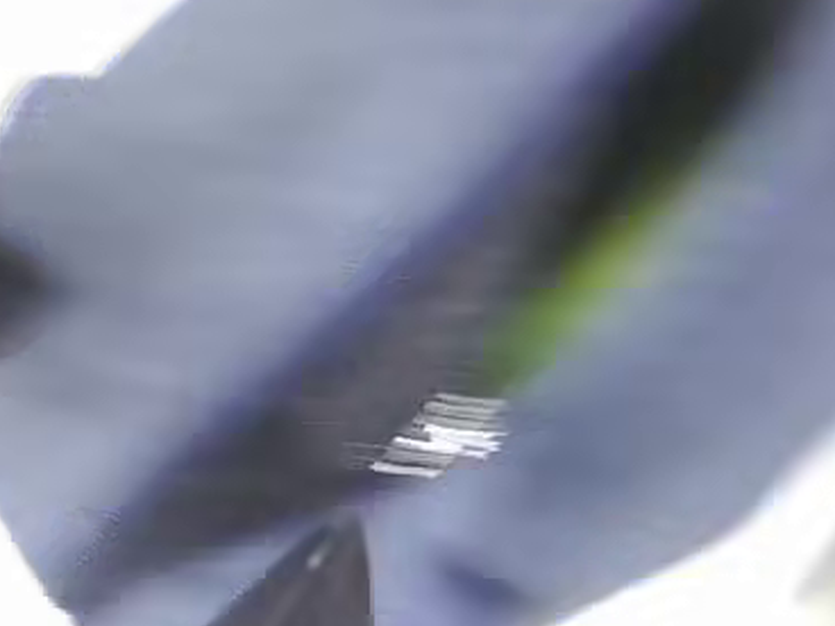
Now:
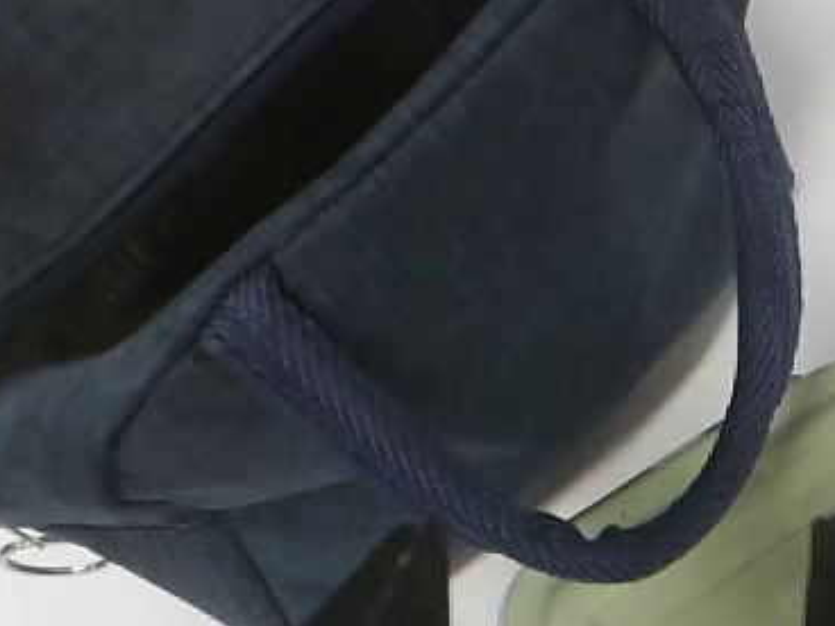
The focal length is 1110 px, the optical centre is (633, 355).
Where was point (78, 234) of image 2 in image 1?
[234, 402]
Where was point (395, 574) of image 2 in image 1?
on the gripper
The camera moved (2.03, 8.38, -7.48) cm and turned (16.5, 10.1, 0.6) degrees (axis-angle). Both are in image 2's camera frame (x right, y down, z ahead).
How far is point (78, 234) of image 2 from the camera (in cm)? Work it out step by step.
Match in image 1: (234, 402)
Lens distortion: small
Without the rotation = (234, 402) rotated by (-16.5, -10.1, -0.6) degrees = (-36, 762)
Parallax in y = 762 - 234 = 528 px
Pixels from centre = 762 - 355 = 407 px
Depth = (focal length · move down - pixels from centre · move ahead) / parallax = (1110 · 8.38 - 407 · (-7.48)) / 528 = (9301.8 - (-3044.36)) / 528 = 12346.16 / 528 = 23.4 cm
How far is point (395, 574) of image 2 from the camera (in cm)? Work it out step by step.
Match in image 1: it moves with the camera, so can't triangulate
Estimated depth ≈ 10.1 cm
